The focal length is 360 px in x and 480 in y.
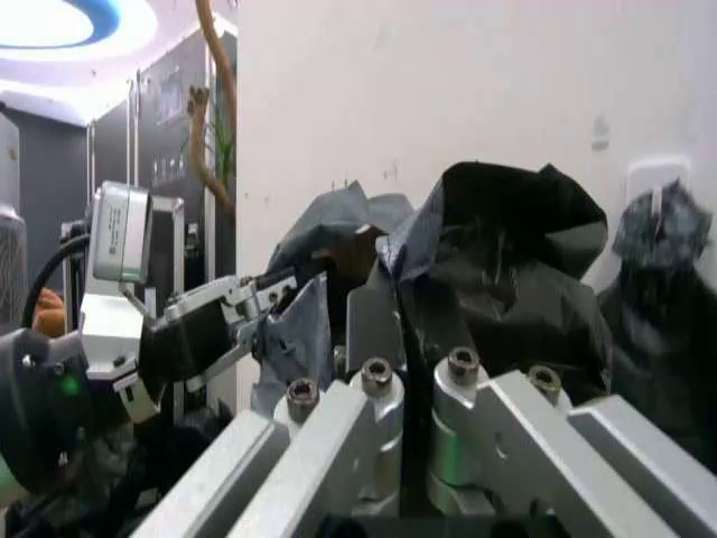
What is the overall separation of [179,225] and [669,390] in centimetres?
120.6

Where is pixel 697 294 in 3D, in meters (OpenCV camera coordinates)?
(0.321, 0.017, 0.334)

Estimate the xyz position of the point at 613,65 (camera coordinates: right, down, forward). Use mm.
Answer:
(289, -170, 398)

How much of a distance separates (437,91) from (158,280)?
0.991 m

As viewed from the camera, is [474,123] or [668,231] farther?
[474,123]

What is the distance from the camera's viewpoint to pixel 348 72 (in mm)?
640

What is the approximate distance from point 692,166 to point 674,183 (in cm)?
2.0

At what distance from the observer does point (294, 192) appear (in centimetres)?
72.6

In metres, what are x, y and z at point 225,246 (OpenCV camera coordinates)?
(-0.534, -0.077, 1.529)

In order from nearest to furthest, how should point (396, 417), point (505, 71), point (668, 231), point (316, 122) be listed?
1. point (396, 417)
2. point (668, 231)
3. point (505, 71)
4. point (316, 122)

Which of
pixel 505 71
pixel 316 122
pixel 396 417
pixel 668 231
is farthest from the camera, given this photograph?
pixel 316 122

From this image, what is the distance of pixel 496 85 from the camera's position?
1.573 feet

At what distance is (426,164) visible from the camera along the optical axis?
1.782 feet

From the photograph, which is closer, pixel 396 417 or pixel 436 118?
pixel 396 417

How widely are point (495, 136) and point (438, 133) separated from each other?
3.31 inches

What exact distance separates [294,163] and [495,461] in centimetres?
69.1

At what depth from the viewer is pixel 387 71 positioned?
0.589 m

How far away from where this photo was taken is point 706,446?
323mm

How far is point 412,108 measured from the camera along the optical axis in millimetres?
560

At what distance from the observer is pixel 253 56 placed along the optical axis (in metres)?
0.810

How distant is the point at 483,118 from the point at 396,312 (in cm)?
43.7

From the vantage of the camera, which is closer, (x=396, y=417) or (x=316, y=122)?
(x=396, y=417)

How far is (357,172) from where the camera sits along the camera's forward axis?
626 mm
